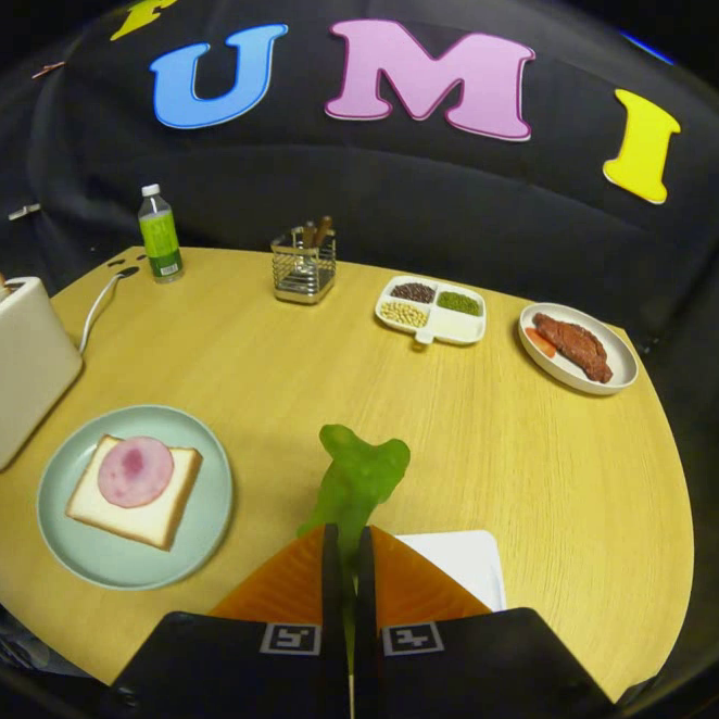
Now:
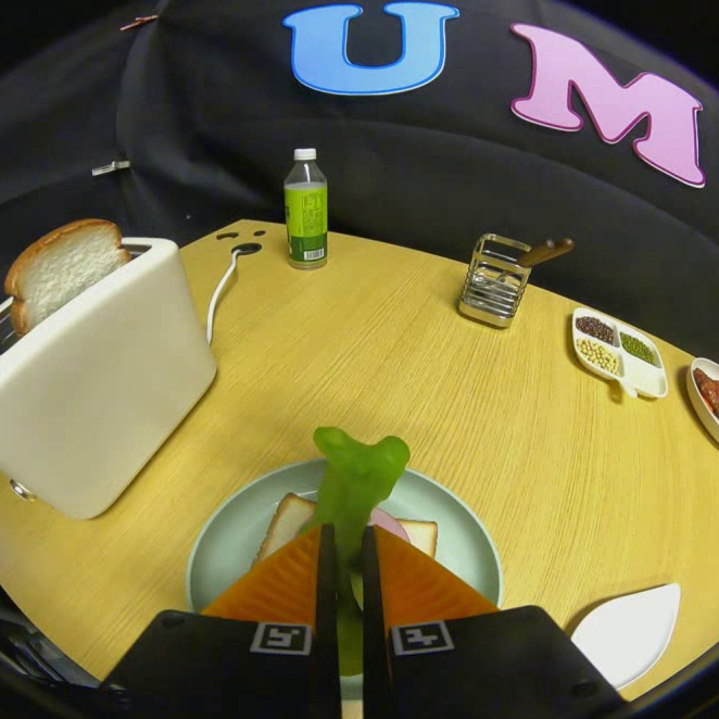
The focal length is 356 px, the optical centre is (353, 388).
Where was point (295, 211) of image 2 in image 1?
[148, 237]
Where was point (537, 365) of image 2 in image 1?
[339, 331]
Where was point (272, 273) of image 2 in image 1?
[140, 289]
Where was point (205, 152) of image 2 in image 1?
[97, 190]
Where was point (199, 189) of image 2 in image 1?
[98, 223]
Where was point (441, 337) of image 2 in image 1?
[258, 320]
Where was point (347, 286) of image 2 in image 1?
[193, 290]
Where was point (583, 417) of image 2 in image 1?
[376, 370]
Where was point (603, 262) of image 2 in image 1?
[434, 232]
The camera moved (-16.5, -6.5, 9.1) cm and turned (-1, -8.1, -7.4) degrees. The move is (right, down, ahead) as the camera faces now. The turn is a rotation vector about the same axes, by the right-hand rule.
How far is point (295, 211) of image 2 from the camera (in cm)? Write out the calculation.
Match in image 1: (148, 237)
Lens distortion: too large to triangulate
Depth ≈ 45.4 cm
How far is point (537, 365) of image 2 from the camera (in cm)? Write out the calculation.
Match in image 1: (339, 331)
Lens distortion: too large to triangulate
Depth ≈ 38.9 cm
